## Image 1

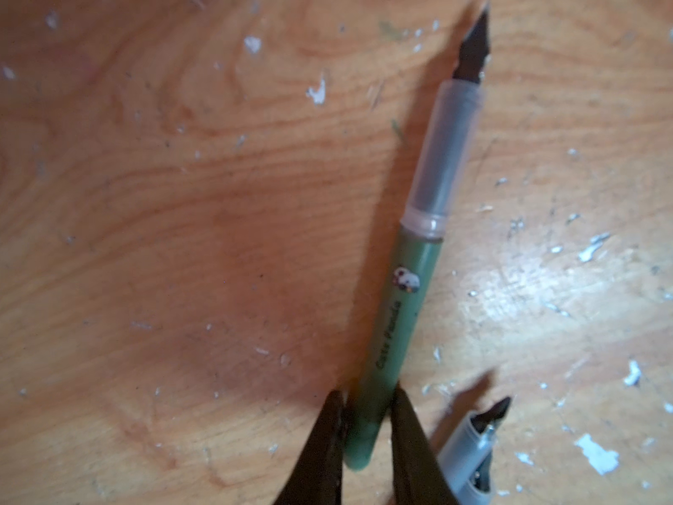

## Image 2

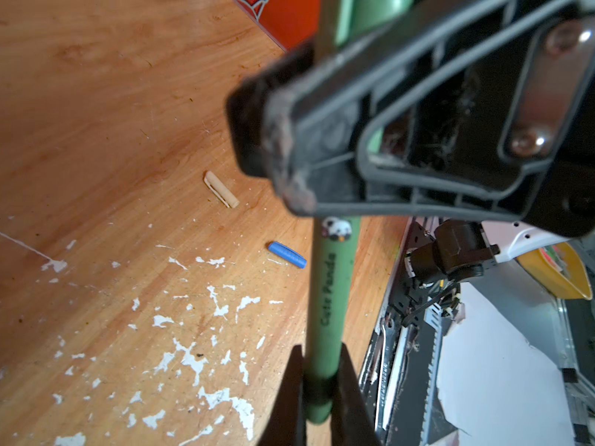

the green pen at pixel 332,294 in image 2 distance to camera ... 6 cm
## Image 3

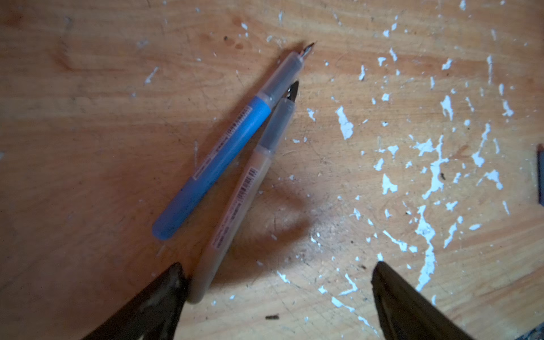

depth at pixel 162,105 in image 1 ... 8 cm
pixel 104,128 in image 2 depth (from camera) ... 33 cm
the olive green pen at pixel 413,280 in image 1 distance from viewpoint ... 7 cm
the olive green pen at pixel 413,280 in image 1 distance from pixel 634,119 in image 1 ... 6 cm
